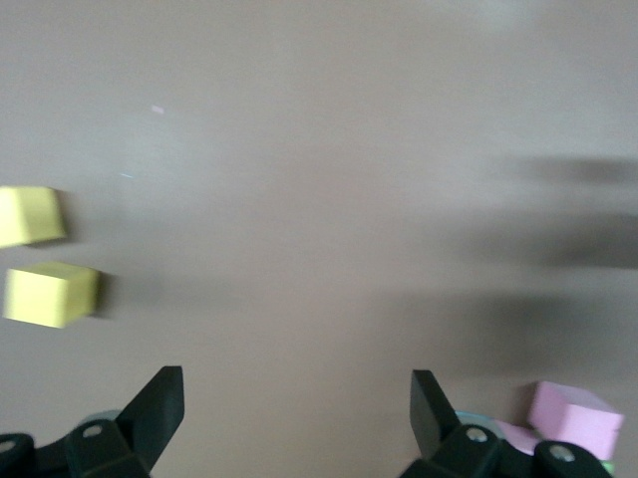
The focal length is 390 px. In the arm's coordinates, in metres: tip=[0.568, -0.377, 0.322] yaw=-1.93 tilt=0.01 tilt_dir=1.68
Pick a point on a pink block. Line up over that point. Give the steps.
Pink block: at (568, 413)
Where the gripper would land: (317, 267)
Offset right in the image ≈ 0.295 m
Offset up in the image ≈ -0.172 m
Image right, in the arm's axes = (cos(yaw), sin(yaw)) = (cos(-1.93), sin(-1.93)) = (-0.352, -0.936)
Image up, in the arm's axes = (-sin(yaw), cos(yaw)) = (0.936, -0.352)
Move = offset right × image right + offset up × image up = 0.295 × (-0.352, -0.936) + (-0.172) × (0.936, -0.352) = (-0.265, -0.216) m
Target = tip + move = (0.568, -0.377) + (-0.265, -0.216) = (0.303, -0.593) m
Length of the move = √((-0.265)² + (-0.216)²) = 0.342 m
Lined up before the move (within 0.02 m)? 0.342 ≥ 0.02, so no
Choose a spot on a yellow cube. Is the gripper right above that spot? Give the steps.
Yellow cube: at (50, 294)
Where the gripper would land: (317, 267)
Offset right in the image ≈ -0.307 m
Offset up in the image ≈ -0.016 m
Image right, in the arm's axes = (cos(yaw), sin(yaw)) = (cos(-1.93), sin(-1.93)) = (-0.352, -0.936)
Image up, in the arm's axes = (-sin(yaw), cos(yaw)) = (0.936, -0.352)
Move = offset right × image right + offset up × image up = -0.307 × (-0.352, -0.936) + (-0.016) × (0.936, -0.352) = (0.093, 0.293) m
Target = tip + move = (0.568, -0.377) + (0.093, 0.293) = (0.661, -0.084) m
Length of the move = √(0.093² + 0.293²) = 0.307 m
Lined up (within 0.02 m)? 0.307 ≥ 0.02, so no
